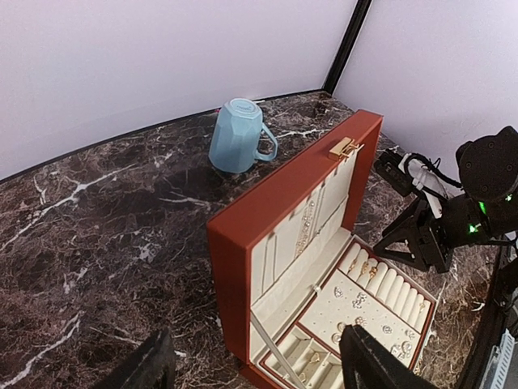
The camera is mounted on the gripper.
<question>If this photo were flipped vertically, top to bottom, would the gold clasp be on the left or right side of the light-blue mug?</question>
<answer>right</answer>
<question>Working right-to-left across the frame, which of the lid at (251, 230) and the gold clasp gets handled last, the lid or the gold clasp?</question>
<answer>the lid</answer>
<question>If a horizontal line swept down the image from its top edge, which would it touch first, the lid or the gold clasp?</question>
<answer>the gold clasp</answer>
